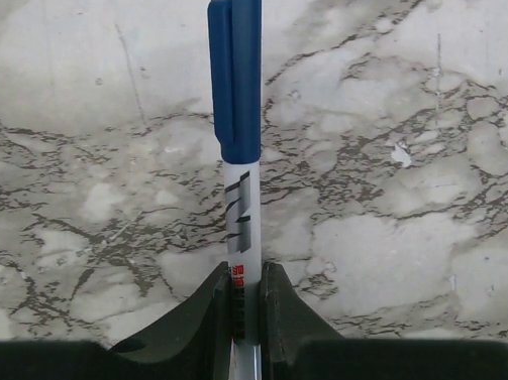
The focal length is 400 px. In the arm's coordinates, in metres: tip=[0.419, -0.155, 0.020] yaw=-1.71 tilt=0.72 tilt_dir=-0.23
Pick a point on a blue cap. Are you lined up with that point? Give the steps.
Blue cap: at (234, 8)
Spot straight below the gripper: (249, 271)
Offset right in the picture ≈ -0.005 m
Offset up in the picture ≈ 0.076 m
Picture right, in the arm's axes = (cos(yaw), sin(yaw)) = (cos(-1.71), sin(-1.71)) = (-0.139, -0.990)
Picture up, in the arm's axes = (-sin(yaw), cos(yaw)) = (0.990, -0.139)
Move = offset right * picture right + offset up * picture up = -0.005 * (-0.139, -0.990) + 0.076 * (0.990, -0.139) = (0.076, -0.006) m
Target = tip + move = (0.419, -0.155) + (0.076, -0.006) = (0.495, -0.161) m
Length of the move = sqrt(0.076^2 + (-0.006)^2) = 0.076 m
Lined up (within 0.02 m)? 0.076 >= 0.02, so no
